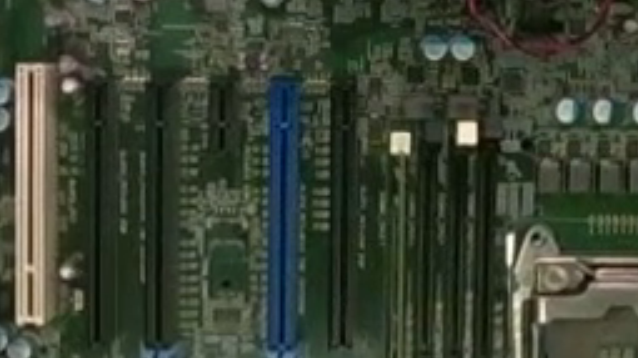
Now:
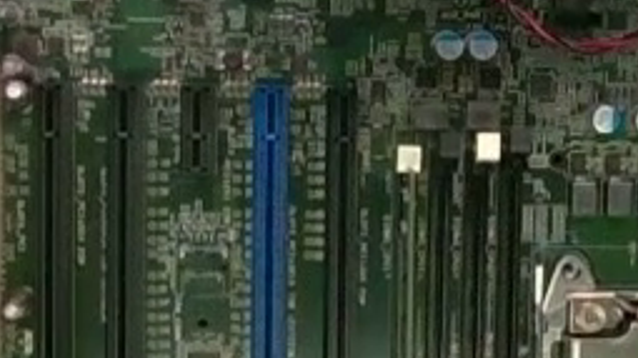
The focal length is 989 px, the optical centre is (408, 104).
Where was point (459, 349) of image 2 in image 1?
[443, 306]
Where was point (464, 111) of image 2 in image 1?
[446, 103]
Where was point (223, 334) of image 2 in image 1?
[244, 292]
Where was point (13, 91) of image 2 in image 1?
[67, 87]
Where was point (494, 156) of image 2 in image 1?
[472, 141]
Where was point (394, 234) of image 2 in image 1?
[388, 207]
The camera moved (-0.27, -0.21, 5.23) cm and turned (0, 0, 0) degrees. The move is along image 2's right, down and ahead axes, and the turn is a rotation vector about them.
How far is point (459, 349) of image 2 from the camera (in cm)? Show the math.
Same point in image 1: (443, 306)
Lens distortion: small
Corrected for the turn = (443, 306) rotated by (0, 0, 0) degrees = (443, 306)
Parallax in y = 306 - 349 = -43 px
Pixels from centre = 306 - 104 = 202 px
Depth = (focal length × move down - pixels from centre × move ahead) / parallax = (989 × (-0.21) - 202 × 5.23) / (-43) = (-207.69 - 1056.46) / (-43) = -1264.15 / (-43) = 29.4 cm
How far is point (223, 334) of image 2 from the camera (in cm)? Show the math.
Same point in image 1: (244, 292)
Lens distortion: small
Corrected for the turn = (244, 292) rotated by (0, 0, 0) degrees = (244, 292)
Parallax in y = 292 - 334 = -42 px
Pixels from centre = 292 - 104 = 188 px
Depth = (focal length × move down - pixels from centre × move ahead) / parallax = (989 × (-0.21) - 188 × 5.23) / (-42) = (-207.69 - 983.24) / (-42) = -1190.93 / (-42) = 28.4 cm
